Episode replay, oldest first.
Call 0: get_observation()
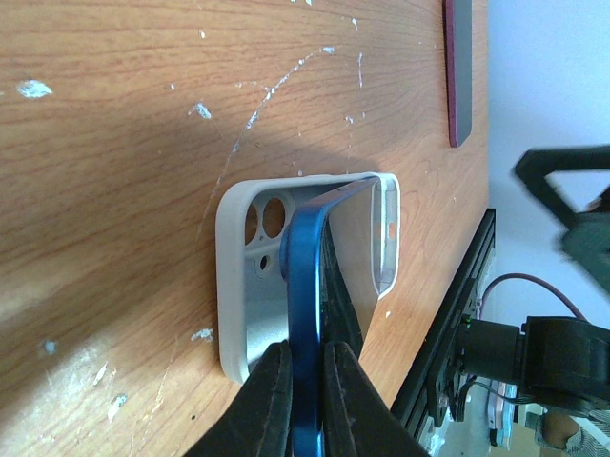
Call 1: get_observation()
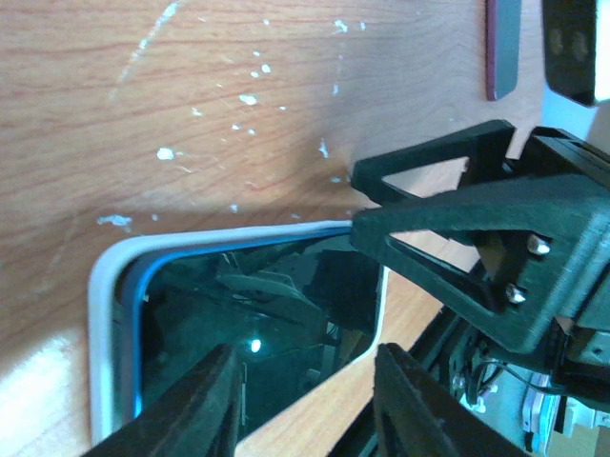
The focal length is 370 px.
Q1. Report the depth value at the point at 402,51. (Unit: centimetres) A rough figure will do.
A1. 22

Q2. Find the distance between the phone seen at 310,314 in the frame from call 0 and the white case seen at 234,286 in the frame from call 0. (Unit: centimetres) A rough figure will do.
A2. 5

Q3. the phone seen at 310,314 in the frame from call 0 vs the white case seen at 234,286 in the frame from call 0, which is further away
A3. white case

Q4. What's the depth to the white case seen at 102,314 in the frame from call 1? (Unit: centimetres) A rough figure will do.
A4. 11

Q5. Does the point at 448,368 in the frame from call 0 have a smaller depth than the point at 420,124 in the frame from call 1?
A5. No

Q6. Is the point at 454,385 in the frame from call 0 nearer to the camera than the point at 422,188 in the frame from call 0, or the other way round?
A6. point at 422,188 in the frame from call 0

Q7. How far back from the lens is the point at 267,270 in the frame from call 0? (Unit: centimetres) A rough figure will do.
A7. 15

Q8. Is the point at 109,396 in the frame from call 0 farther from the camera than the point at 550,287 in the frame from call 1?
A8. No

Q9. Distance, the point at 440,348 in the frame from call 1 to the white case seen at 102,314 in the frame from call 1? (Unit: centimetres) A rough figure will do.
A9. 29

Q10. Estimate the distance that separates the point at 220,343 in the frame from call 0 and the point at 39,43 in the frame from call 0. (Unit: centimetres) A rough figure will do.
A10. 10

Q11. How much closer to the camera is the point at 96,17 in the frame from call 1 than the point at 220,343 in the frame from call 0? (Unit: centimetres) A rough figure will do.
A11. 3

